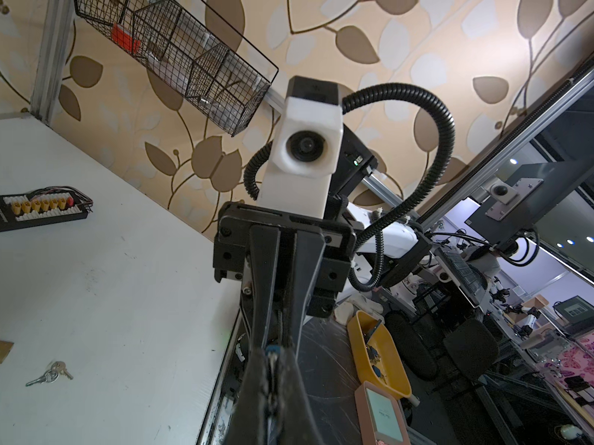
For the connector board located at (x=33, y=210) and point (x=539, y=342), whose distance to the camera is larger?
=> That would be point (x=539, y=342).
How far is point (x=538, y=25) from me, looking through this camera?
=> Looks like 55.2 cm.
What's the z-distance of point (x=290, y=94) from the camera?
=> Point (x=290, y=94) sits about 13.3 cm away.
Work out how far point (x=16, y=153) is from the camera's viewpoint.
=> It's roughly 49.1 cm from the lens.
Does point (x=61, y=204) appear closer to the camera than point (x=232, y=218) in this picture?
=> No
